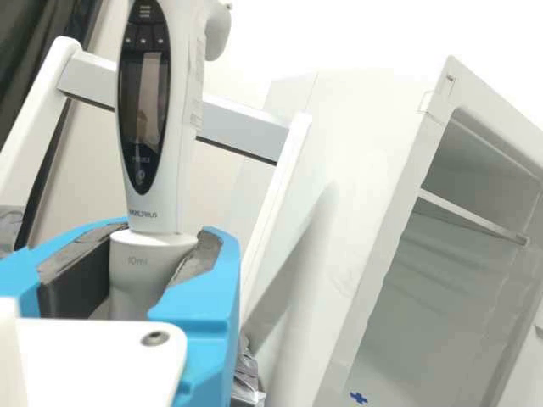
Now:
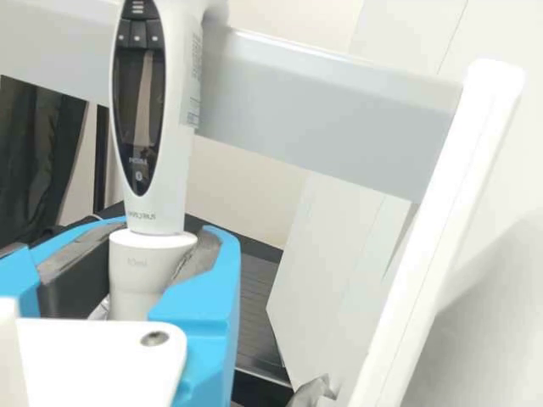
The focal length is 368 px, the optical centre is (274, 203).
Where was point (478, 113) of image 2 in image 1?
[296, 128]
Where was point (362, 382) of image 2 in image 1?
[252, 238]
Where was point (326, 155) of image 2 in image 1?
[240, 141]
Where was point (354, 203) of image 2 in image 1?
[255, 209]
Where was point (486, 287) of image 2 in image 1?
[313, 222]
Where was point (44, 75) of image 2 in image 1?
[106, 98]
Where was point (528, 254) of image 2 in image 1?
[327, 201]
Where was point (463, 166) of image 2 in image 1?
[292, 146]
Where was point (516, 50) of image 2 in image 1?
[323, 121]
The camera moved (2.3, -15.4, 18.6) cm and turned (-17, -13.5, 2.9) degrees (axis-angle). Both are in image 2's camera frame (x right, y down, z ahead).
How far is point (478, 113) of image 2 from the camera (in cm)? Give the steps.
Same point in image 1: (296, 128)
Lens distortion: small
Without the rotation = (296, 128) rotated by (17, 13.5, -2.9) degrees = (387, -8)
Disparity in y = -8 - 113 = -121 px
Pixels from centre = -8 - 203 = -211 px
Depth = (focal length × move down - pixels from centre × move ahead) / disparity = (368 × (-15.4) - (-211) × 18.6) / (-121) = (-5667.2 - (-3924.6)) / (-121) = -1742.6 / (-121) = 14.4 cm
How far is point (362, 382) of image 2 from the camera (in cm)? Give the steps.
Same point in image 1: (252, 238)
Lens distortion: small
Without the rotation = (252, 238) rotated by (17, 13.5, -2.9) degrees = (339, 126)
Disparity in y = 126 - 382 = -256 px
Pixels from centre = 126 - 203 = -77 px
Depth = (focal length × move down - pixels from centre × move ahead) / disparity = (368 × (-15.4) - (-77) × 18.6) / (-256) = (-5667.2 - (-1432.2)) / (-256) = -4235 / (-256) = 16.5 cm
